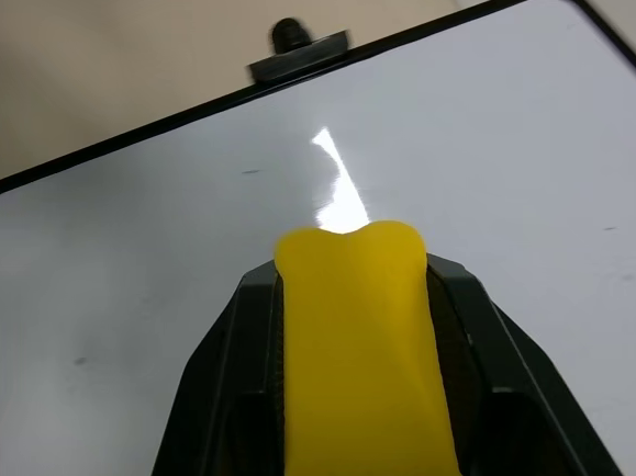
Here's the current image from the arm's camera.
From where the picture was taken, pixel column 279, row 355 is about 0.073 meters away.
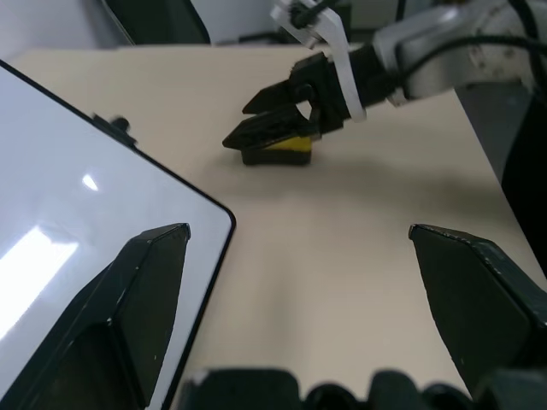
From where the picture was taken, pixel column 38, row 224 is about 0.181 meters away.
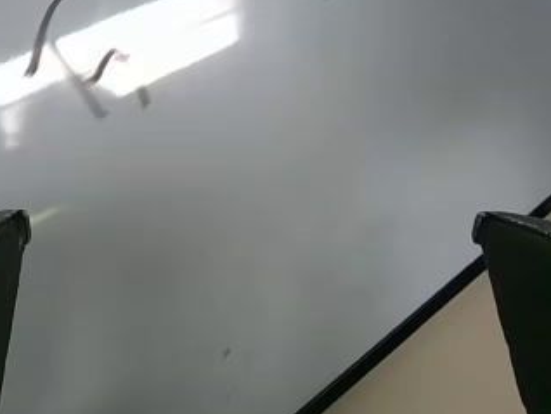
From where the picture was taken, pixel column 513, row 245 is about 0.100 meters away.
